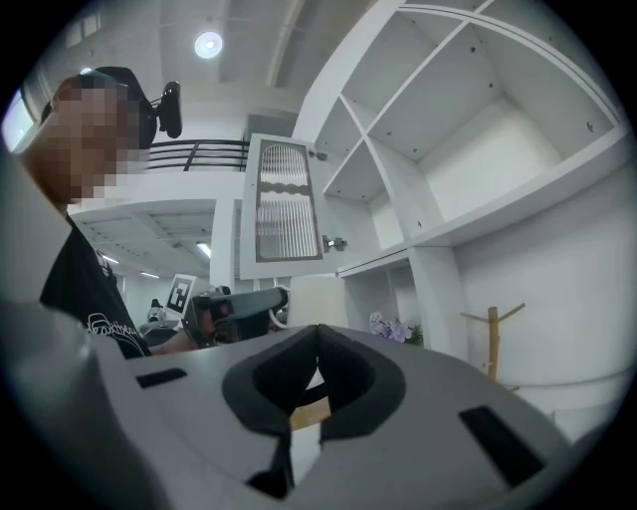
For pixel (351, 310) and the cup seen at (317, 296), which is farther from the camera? pixel (351, 310)
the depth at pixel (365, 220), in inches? 24.7
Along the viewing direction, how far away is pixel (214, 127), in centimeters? 212.1
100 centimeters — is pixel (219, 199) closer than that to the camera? no
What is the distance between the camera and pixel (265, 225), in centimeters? 45.4
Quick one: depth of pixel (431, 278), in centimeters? 25.0
